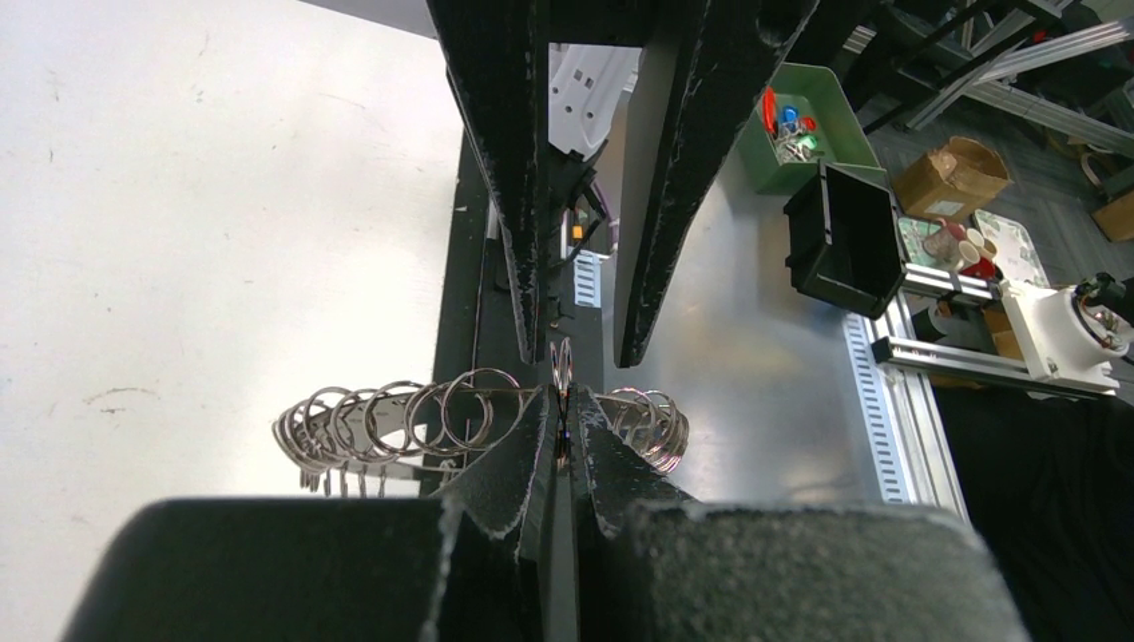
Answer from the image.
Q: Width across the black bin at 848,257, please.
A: roughly 5.8 inches
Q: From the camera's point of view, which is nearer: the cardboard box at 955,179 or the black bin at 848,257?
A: the black bin
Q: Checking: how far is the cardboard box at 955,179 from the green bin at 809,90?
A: roughly 67.8 inches
